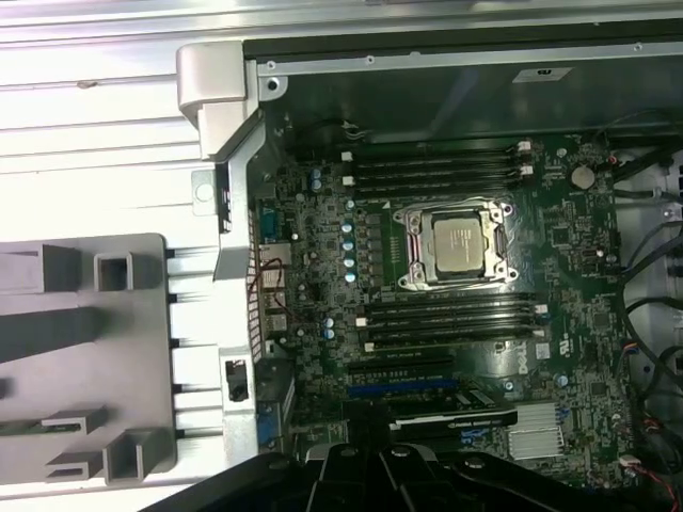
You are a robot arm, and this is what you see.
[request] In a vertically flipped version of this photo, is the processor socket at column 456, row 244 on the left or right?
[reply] right
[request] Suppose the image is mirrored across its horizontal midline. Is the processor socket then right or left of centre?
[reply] right
